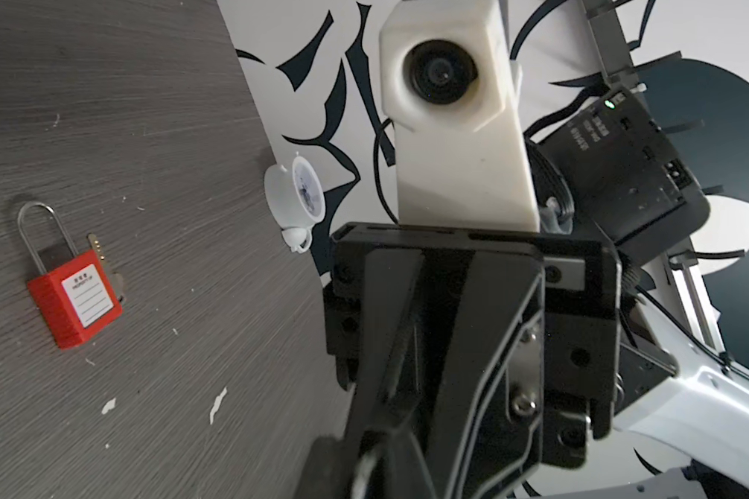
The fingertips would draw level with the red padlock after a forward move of 18.9 centimeters.
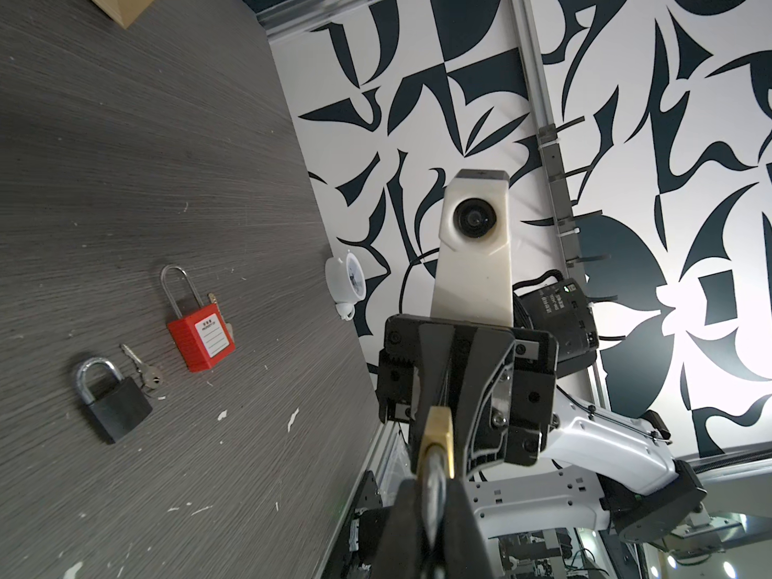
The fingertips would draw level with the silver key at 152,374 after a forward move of 15.8 centimeters.
